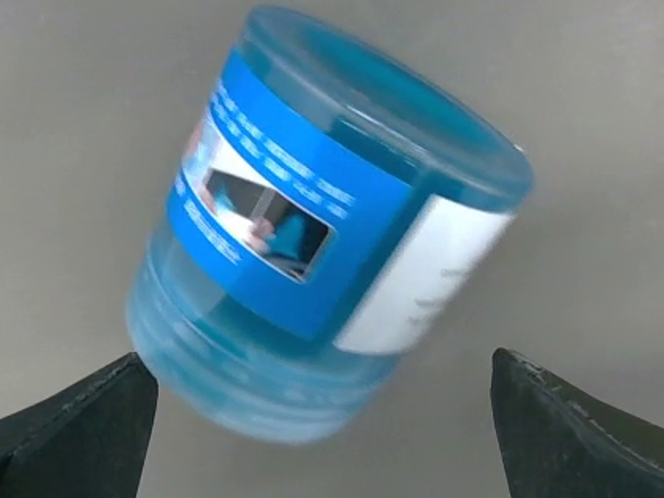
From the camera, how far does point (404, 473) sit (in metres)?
0.200

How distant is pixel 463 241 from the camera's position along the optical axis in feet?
0.363

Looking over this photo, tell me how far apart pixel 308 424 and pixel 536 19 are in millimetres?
105

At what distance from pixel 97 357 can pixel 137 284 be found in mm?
91

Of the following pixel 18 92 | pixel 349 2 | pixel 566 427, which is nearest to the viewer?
pixel 566 427

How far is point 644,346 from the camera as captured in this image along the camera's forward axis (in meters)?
0.168

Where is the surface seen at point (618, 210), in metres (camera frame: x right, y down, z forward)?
(0.071, -0.010, 0.156)

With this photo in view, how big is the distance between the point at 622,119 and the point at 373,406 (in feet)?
0.351

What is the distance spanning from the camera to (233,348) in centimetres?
11.9

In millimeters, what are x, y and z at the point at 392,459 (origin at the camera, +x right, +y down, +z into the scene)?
(20, 69, 200)

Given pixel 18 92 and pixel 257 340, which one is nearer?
pixel 257 340

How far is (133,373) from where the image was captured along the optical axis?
0.435 feet

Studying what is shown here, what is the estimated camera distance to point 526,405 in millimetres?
122

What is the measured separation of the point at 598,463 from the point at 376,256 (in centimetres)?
4.7

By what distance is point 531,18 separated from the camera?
0.145m

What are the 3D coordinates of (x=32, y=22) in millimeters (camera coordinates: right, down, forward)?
(-82, -61, 169)

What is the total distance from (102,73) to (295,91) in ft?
0.300

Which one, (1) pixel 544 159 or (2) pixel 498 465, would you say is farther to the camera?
(2) pixel 498 465

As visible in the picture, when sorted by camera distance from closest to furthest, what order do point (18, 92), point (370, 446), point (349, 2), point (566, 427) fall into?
point (566, 427) < point (349, 2) < point (18, 92) < point (370, 446)

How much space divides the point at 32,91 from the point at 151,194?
4.4 cm

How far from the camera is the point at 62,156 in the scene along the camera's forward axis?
7.18 inches

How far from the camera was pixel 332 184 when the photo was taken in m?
0.101
